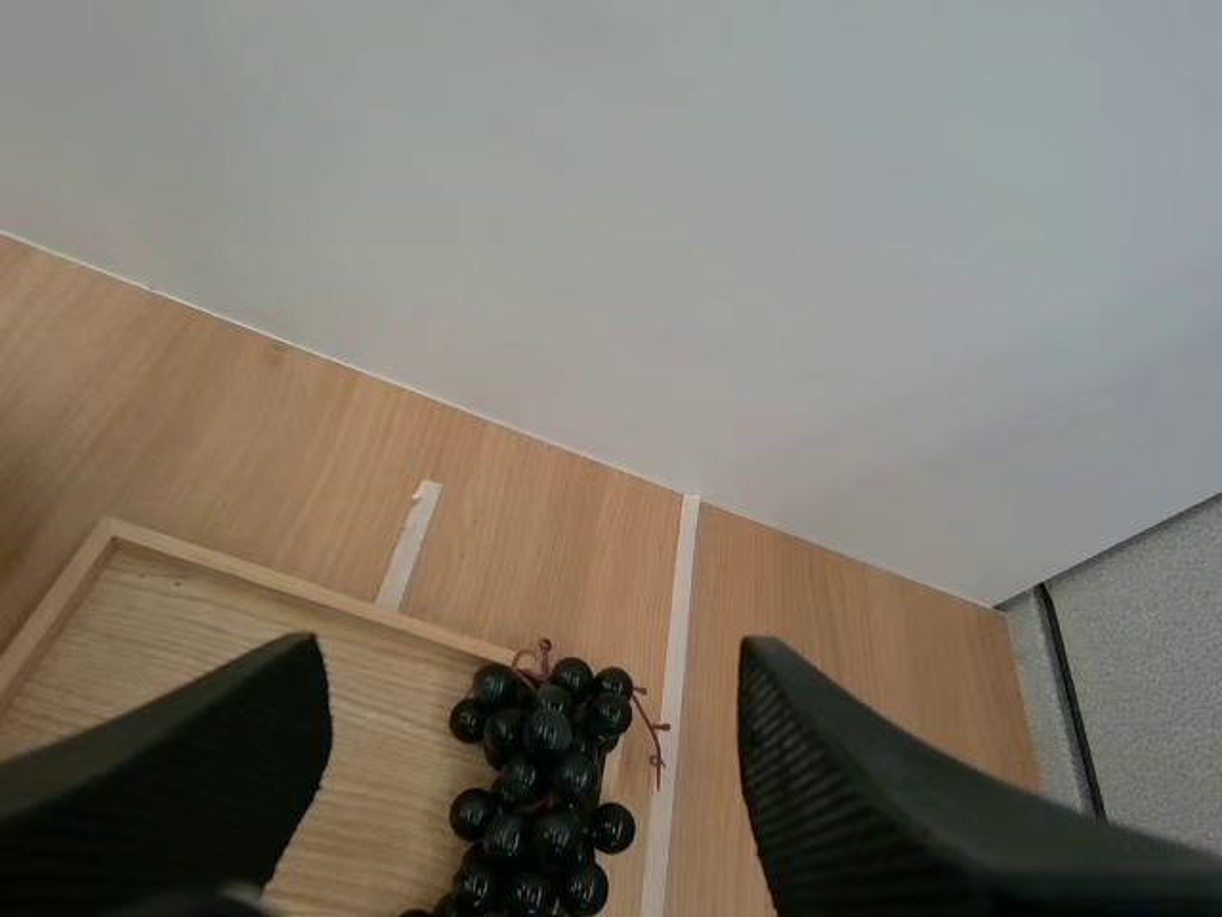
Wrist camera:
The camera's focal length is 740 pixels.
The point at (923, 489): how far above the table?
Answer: 8.8 centimetres
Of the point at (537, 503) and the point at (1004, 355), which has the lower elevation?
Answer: the point at (537, 503)
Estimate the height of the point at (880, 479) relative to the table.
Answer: 8.1 centimetres
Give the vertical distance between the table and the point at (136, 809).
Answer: 28.3 centimetres
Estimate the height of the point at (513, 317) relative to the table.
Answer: 8.9 centimetres
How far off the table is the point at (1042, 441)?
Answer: 15.7 centimetres
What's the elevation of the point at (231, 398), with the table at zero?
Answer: 0.0 centimetres
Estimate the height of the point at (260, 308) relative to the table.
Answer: 1.9 centimetres
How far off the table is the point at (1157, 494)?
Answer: 15.6 centimetres
